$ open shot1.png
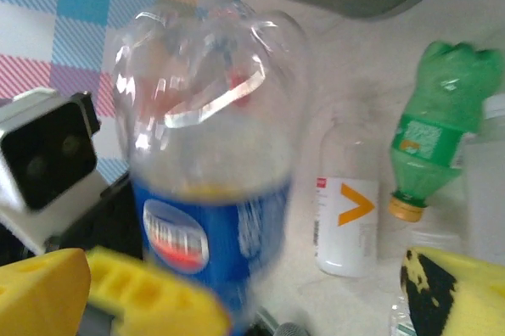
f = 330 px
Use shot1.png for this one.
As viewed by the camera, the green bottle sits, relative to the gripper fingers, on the right.
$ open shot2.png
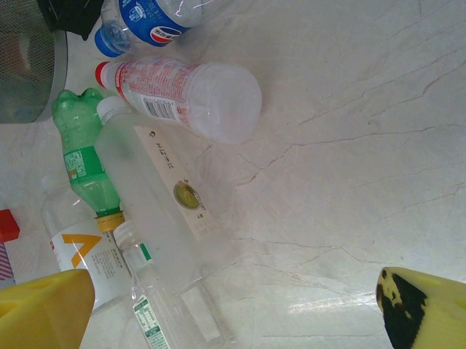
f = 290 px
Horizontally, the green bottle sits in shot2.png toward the left.
